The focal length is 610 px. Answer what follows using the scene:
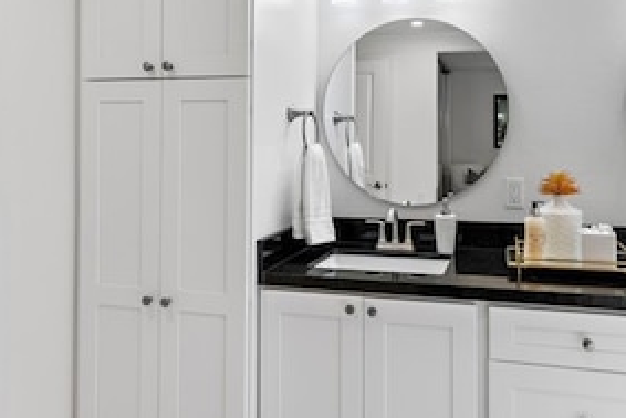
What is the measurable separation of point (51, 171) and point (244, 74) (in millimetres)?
726

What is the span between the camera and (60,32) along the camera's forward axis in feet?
6.85

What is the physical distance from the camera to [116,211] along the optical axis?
217 centimetres

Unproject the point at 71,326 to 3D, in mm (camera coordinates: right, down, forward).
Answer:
(-827, 393, 2264)

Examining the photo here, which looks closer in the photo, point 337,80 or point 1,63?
point 1,63

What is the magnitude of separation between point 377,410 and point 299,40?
1399 mm

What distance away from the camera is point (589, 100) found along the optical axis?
227 centimetres

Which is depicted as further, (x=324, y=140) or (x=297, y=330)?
(x=324, y=140)

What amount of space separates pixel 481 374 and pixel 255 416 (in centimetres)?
77

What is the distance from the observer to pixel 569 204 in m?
2.26

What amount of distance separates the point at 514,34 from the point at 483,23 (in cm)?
13

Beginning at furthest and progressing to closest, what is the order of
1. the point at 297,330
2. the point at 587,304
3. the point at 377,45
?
the point at 377,45
the point at 297,330
the point at 587,304

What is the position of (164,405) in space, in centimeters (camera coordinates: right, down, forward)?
(-48, 64, 217)

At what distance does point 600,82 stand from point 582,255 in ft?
2.39

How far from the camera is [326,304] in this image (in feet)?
6.68

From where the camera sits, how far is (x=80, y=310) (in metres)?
2.26

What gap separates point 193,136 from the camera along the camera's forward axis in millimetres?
2043

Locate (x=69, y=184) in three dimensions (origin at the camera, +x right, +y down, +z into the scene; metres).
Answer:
(-0.83, -0.10, 2.19)

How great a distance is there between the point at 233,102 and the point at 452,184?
39.5 inches

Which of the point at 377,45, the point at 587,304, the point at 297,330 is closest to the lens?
the point at 587,304

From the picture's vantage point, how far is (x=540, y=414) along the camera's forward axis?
1.85 meters

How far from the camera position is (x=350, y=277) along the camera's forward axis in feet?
6.62

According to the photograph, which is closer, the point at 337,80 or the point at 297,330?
the point at 297,330
